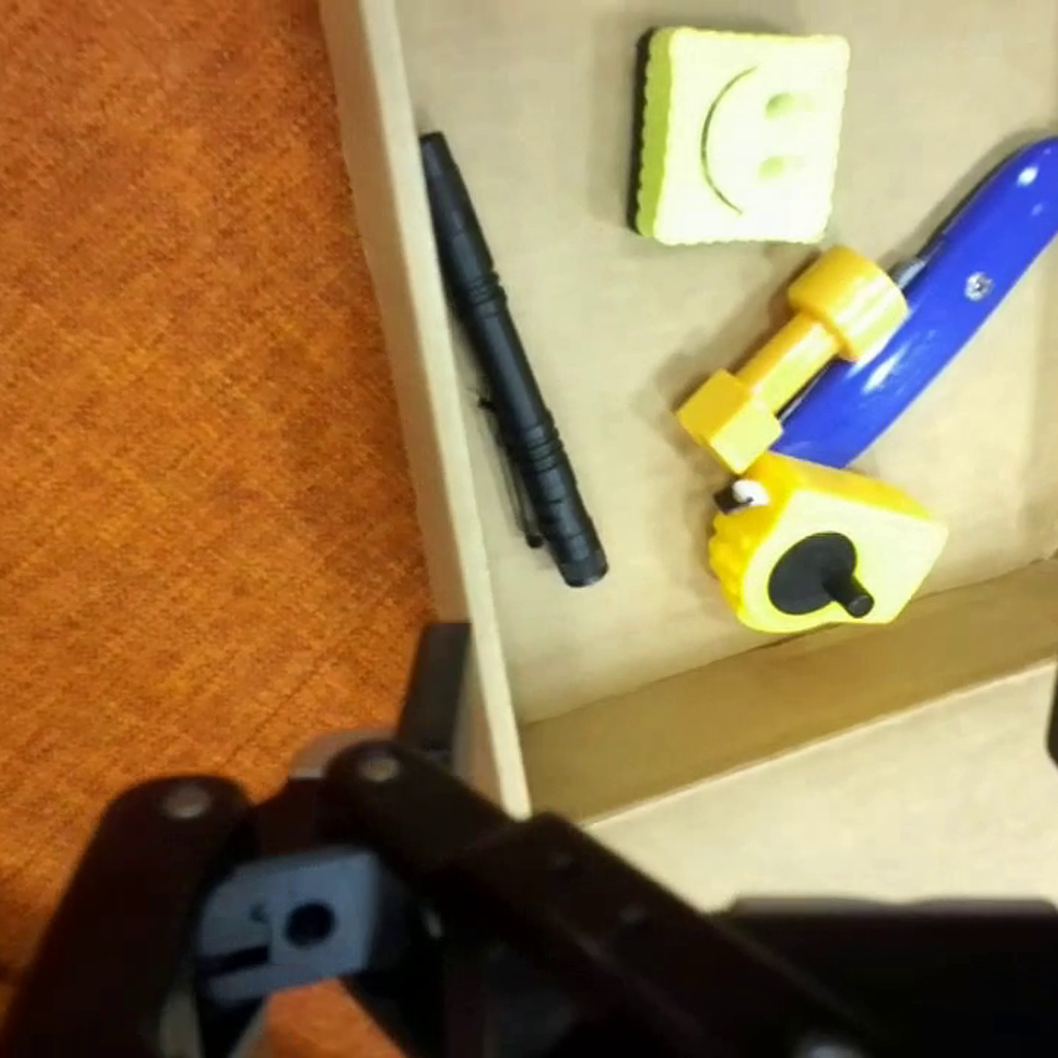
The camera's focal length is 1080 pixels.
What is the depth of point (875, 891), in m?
0.33
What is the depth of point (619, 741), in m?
0.32
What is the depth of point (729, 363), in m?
0.32
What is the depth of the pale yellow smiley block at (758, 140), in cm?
29.2
